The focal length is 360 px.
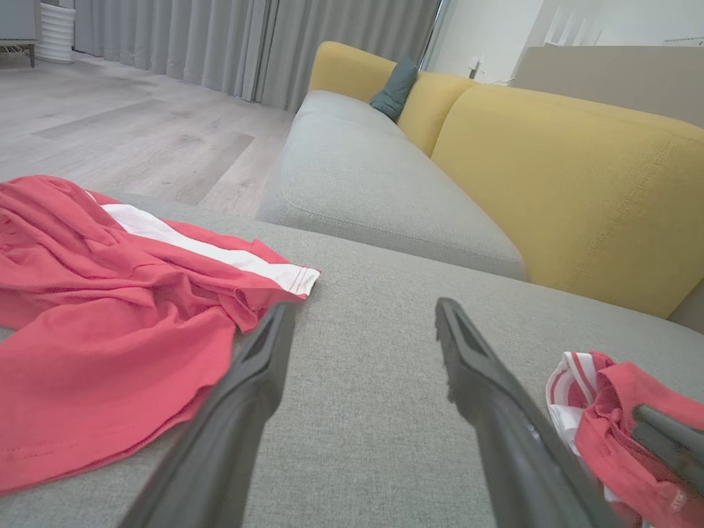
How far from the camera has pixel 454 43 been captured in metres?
2.672

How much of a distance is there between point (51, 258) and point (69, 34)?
344.8cm

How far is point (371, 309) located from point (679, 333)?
1.879 feet

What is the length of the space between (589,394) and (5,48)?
12.213ft

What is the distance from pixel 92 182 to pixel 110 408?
4.288 feet

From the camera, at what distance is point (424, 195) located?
817 millimetres

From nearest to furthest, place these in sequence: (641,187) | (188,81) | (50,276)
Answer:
(50,276) → (641,187) → (188,81)

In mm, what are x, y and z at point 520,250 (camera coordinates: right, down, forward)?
(403, -33, 845)

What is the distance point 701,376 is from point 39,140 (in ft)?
6.616

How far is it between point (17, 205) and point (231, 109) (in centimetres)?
290.8

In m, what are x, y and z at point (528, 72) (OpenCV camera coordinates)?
(0.805, -0.874, 1.621)

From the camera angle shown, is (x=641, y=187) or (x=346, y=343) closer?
(x=346, y=343)

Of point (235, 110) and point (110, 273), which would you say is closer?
point (110, 273)

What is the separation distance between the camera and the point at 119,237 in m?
0.292

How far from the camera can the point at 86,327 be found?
0.685 ft

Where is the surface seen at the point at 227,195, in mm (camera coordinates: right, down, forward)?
(-487, -269, 1427)

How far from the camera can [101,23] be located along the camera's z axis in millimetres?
3160

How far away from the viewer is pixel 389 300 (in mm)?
357

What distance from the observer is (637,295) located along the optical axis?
0.699 meters

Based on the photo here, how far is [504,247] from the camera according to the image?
0.760 meters

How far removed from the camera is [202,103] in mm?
2793

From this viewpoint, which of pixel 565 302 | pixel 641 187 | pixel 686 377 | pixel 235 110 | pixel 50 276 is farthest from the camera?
pixel 235 110

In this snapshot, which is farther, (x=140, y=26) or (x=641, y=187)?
(x=140, y=26)
